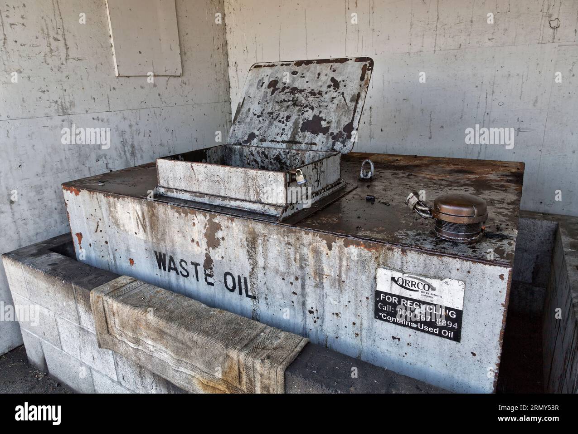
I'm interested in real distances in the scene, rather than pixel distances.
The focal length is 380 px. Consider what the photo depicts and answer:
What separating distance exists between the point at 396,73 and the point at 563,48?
1212 millimetres

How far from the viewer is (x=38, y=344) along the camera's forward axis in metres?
2.45

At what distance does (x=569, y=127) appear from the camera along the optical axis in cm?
281

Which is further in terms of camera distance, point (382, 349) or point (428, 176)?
point (428, 176)

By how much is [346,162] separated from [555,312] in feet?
5.08

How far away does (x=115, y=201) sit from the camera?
2081 mm

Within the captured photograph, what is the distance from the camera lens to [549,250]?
2617mm

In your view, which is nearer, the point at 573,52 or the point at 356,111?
the point at 356,111

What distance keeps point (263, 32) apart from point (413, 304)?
3.65m

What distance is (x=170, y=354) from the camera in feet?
5.46

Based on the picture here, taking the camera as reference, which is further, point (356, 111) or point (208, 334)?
point (356, 111)

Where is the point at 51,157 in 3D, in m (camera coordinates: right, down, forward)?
(-1.67, -0.42, 2.65)

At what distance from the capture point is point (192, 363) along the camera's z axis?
1586 millimetres

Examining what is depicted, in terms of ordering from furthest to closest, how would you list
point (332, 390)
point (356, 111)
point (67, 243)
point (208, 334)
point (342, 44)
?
point (342, 44) > point (67, 243) > point (356, 111) > point (208, 334) > point (332, 390)

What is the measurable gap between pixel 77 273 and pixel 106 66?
1.74 meters

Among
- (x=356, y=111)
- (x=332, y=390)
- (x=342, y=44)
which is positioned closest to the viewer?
(x=332, y=390)

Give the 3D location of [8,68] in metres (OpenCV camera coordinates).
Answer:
(-1.77, -0.94, 2.38)

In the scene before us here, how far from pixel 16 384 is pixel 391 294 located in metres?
2.44

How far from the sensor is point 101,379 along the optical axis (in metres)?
2.17

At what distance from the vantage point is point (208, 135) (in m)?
4.10

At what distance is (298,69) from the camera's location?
2557 mm

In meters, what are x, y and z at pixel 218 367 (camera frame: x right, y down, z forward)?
(-0.28, 0.59, 1.49)

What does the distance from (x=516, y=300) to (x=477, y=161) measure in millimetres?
1075
